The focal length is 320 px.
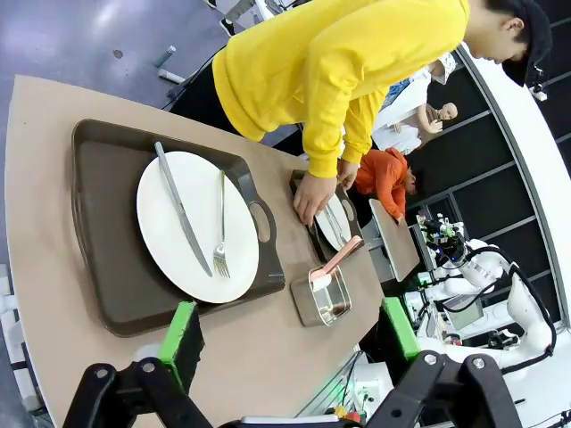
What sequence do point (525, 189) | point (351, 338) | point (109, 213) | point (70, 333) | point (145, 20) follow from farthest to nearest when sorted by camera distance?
point (525, 189)
point (145, 20)
point (351, 338)
point (109, 213)
point (70, 333)

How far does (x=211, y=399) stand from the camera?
397 millimetres

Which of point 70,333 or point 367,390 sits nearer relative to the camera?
point 70,333

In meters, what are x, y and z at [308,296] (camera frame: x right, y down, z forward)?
(0.047, 0.158, 0.645)

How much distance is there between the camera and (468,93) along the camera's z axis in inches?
156.16

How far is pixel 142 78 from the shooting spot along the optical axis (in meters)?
1.672

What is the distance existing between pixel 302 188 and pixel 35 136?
0.602 metres

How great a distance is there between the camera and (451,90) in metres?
4.110

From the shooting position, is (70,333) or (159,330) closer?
(70,333)

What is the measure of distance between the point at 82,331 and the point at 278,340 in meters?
0.371

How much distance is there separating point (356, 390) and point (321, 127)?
0.888 meters

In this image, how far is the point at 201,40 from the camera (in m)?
2.391

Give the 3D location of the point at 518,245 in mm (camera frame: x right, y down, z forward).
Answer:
(3333, 383, 3768)

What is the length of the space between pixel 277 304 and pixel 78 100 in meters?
0.506

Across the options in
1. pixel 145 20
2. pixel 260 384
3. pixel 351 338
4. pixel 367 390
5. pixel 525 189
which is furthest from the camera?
pixel 525 189

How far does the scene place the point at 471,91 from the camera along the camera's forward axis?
3.940 m

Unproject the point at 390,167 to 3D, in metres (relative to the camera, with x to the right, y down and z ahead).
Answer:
(0.801, -0.393, 2.357)

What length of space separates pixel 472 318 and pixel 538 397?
1210mm

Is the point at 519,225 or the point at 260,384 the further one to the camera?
the point at 519,225

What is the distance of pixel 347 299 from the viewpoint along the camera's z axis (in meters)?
0.788

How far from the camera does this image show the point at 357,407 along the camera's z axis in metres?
0.979

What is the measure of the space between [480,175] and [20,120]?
4.899m

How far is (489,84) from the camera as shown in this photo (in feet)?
12.024
